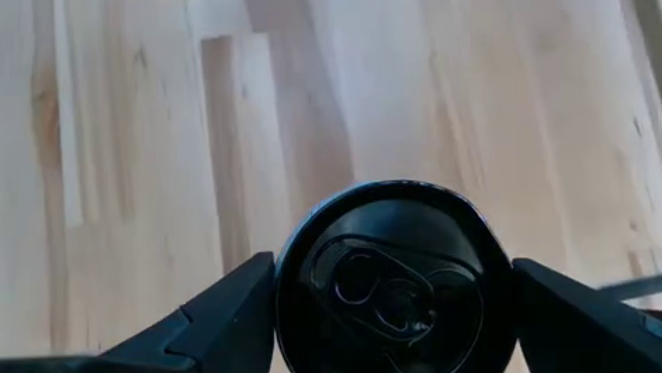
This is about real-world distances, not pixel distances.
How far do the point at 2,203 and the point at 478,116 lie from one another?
12.00 inches

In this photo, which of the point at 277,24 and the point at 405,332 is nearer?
the point at 405,332

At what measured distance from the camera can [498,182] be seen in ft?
0.997

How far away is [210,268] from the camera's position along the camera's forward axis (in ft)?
0.917

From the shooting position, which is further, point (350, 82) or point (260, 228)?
point (350, 82)

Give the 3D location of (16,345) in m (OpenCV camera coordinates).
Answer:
(-0.177, 0.090, 0.264)

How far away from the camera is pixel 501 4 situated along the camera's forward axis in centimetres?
33.2

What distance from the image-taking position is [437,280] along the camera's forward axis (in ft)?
0.318

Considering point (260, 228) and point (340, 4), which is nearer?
point (260, 228)

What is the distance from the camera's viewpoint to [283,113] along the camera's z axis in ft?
0.994

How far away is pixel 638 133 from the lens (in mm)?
319

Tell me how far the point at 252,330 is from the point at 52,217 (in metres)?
0.251

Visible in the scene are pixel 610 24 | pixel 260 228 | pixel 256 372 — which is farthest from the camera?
pixel 610 24

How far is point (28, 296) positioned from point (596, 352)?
0.296 m

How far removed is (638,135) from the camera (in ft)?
1.046

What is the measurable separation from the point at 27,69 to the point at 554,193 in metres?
0.353

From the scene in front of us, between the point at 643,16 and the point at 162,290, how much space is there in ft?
0.914

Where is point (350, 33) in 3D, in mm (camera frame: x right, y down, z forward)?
(14, -106, 318)

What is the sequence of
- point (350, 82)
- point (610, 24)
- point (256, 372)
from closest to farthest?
point (256, 372), point (350, 82), point (610, 24)

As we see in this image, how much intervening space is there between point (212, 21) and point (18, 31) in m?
0.120

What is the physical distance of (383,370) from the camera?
0.096 meters

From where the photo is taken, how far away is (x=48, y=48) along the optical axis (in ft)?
0.985

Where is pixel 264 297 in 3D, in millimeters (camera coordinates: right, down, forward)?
(-12, 21, 87)
